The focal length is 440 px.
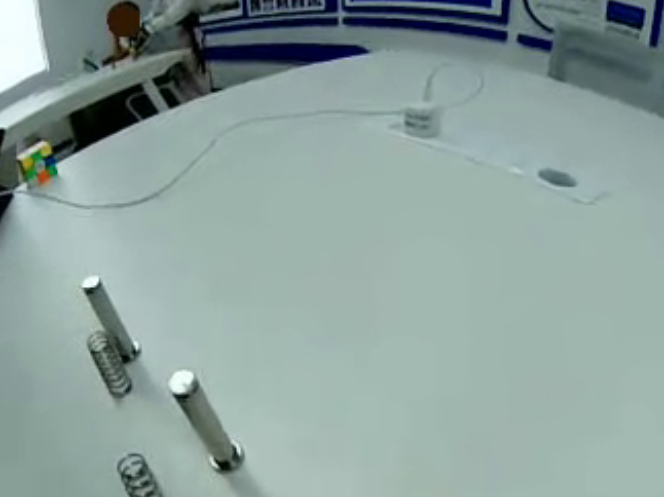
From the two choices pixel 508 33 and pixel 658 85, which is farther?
pixel 508 33

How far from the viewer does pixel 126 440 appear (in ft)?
0.638

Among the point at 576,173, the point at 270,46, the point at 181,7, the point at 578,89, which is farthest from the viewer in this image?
the point at 270,46

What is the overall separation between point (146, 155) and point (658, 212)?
620mm

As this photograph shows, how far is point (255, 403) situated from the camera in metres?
0.207

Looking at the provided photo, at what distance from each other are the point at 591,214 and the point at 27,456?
0.462 meters

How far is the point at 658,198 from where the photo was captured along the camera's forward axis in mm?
373

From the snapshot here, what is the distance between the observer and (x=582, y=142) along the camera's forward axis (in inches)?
19.60

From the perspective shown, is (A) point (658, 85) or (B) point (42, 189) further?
(A) point (658, 85)

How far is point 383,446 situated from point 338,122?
1.511 feet

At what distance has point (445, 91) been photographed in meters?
0.686

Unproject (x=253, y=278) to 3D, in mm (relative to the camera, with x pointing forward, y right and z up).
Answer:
(293, -53, -19)

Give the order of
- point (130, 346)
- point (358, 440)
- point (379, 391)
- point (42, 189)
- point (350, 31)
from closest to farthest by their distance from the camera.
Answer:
1. point (358, 440)
2. point (379, 391)
3. point (130, 346)
4. point (42, 189)
5. point (350, 31)

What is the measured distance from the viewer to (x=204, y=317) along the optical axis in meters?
0.266

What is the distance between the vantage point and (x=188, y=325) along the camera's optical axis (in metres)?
0.262

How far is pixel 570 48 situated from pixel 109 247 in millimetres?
976

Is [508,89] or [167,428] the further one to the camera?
[508,89]

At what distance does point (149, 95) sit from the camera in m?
1.940

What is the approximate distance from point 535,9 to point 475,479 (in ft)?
7.088

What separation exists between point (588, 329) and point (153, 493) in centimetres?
25.6

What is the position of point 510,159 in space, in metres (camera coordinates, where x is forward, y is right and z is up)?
(0.438, 0.187, 0.104)

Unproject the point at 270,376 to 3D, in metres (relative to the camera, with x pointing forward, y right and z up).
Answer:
(0.220, -0.033, -0.066)

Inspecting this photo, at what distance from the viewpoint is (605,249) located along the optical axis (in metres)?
0.294
